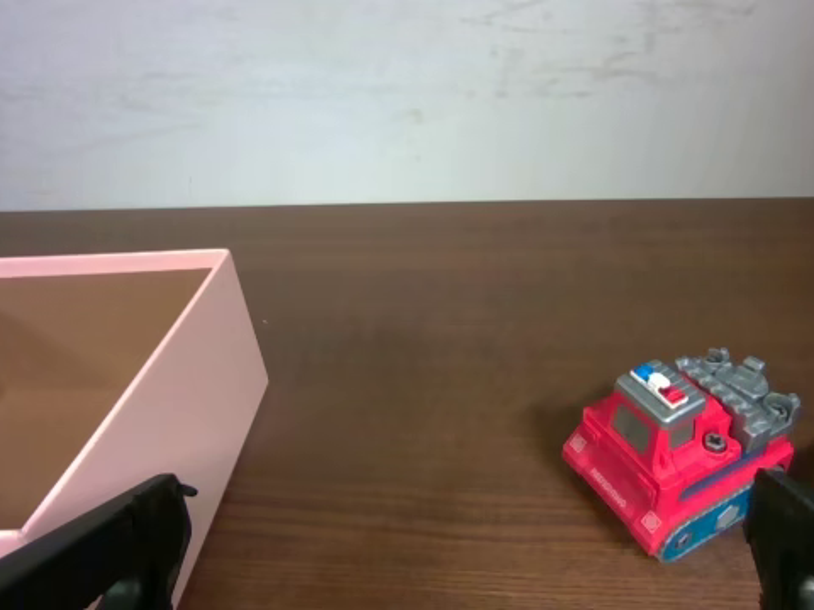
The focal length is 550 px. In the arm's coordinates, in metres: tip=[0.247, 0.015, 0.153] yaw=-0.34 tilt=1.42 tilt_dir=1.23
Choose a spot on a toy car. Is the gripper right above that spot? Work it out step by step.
Toy car: at (670, 446)
Where the gripper would land: below the picture
Error right in the picture ≈ 0.090 m
Error up in the picture ≈ 0.104 m
Picture right, in the arm's axes = (cos(yaw), sin(yaw)) = (cos(-0.34), sin(-0.34)) = (0.943, -0.333)
Picture up, in the arm's axes = (-sin(yaw), cos(yaw)) = (0.333, 0.943)
Move = error right · picture right + error up · picture up = 0.090 · (0.943, -0.333) + 0.104 · (0.333, 0.943) = (0.120, 0.068) m
New position = tip + move = (0.247, 0.015) + (0.120, 0.068) = (0.367, 0.083) m
Distance to move = √(0.120² + 0.068²) = 0.138 m
Lined up (within 0.02 m)? 0.138 ≥ 0.02, so no
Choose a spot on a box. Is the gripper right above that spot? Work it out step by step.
Box: at (90, 373)
Where the gripper would land: below the picture
Error right in the picture ≈ -0.251 m
Error up in the picture ≈ 0.221 m
Picture right, in the arm's axes = (cos(yaw), sin(yaw)) = (cos(-0.34), sin(-0.34)) = (0.943, -0.333)
Picture up, in the arm's axes = (-sin(yaw), cos(yaw)) = (0.333, 0.943)
Move = error right · picture right + error up · picture up = -0.251 · (0.943, -0.333) + 0.221 · (0.333, 0.943) = (-0.163, 0.292) m
New position = tip + move = (0.247, 0.015) + (-0.163, 0.292) = (0.084, 0.307) m
Distance to move = √((-0.163)² + 0.292²) = 0.334 m
Lined up (within 0.02 m)? 0.334 ≥ 0.02, so no
